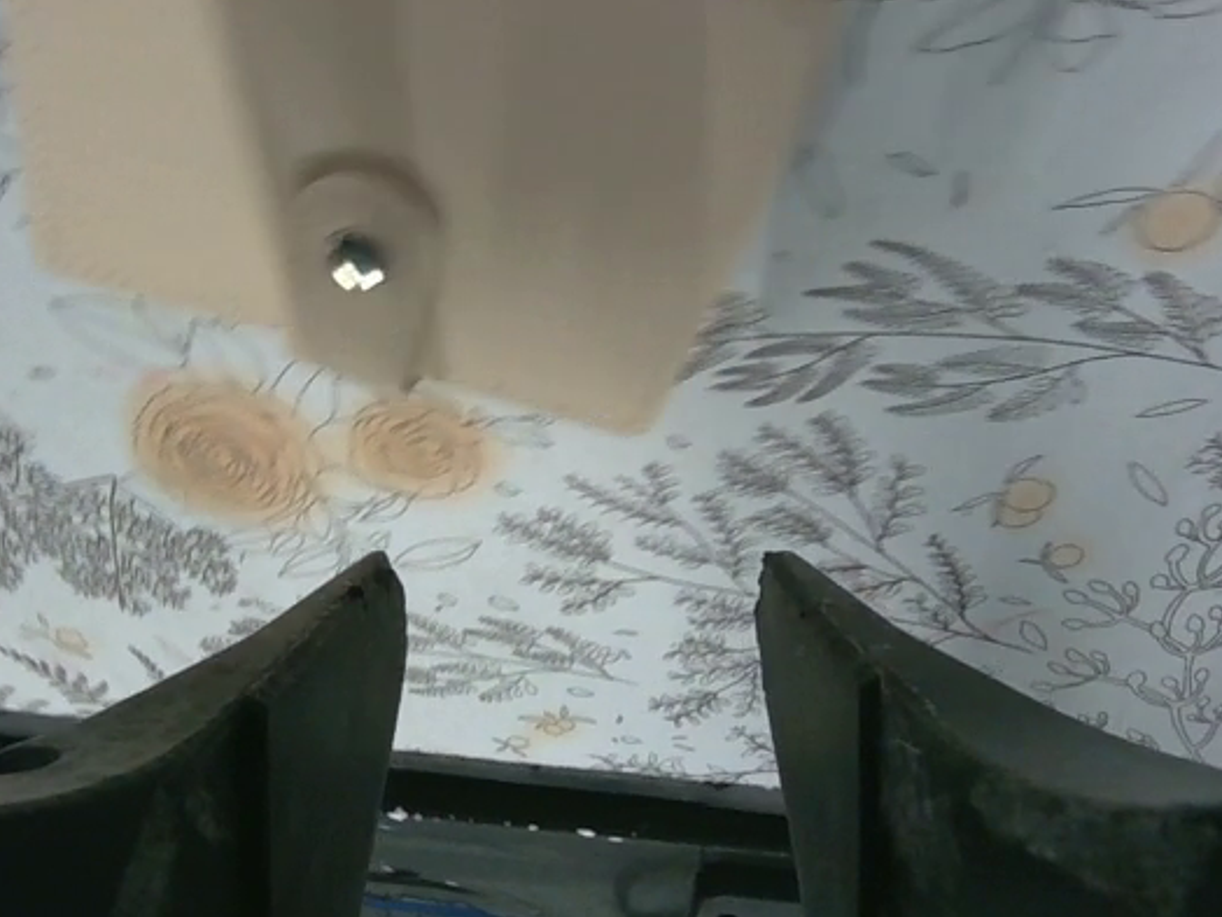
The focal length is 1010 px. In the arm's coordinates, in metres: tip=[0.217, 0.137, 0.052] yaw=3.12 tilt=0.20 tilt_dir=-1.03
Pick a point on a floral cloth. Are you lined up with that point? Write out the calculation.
Floral cloth: at (1122, 383)
Spot straight below the gripper: (608, 389)
Offset right in the picture ≈ 0.090 m
Offset up in the picture ≈ 0.004 m
Picture right, in the arm's axes = (cos(yaw), sin(yaw)) = (cos(3.12), sin(3.12)) = (-1.000, 0.022)
Picture up, in the arm's axes = (-sin(yaw), cos(yaw)) = (-0.022, -1.000)
Move = offset right · picture right + offset up · picture up = 0.090 · (-1.000, 0.022) + 0.004 · (-0.022, -1.000) = (-0.090, -0.002) m
Target = tip + move = (0.217, 0.137) + (-0.090, -0.002) = (0.127, 0.135) m
Distance to move = √((-0.090)² + (-0.002)²) = 0.090 m
Lined up (within 0.02 m)? 0.090 ≥ 0.02, so no
